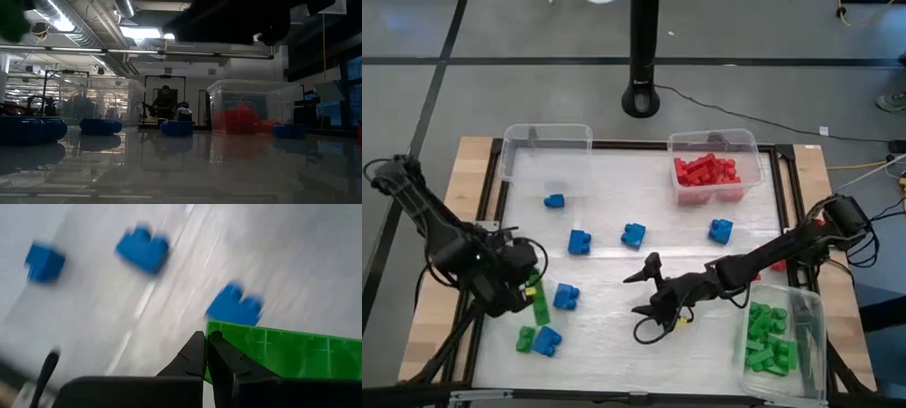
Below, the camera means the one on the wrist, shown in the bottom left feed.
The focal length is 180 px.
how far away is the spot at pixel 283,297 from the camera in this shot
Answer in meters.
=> 0.277 m
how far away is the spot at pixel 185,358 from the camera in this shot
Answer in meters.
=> 0.070 m
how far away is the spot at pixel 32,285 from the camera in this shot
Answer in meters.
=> 0.289 m
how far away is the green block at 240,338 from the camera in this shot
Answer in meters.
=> 0.107 m
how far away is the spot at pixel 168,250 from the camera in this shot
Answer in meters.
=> 0.290 m
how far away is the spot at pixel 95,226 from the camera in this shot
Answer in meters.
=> 0.300 m
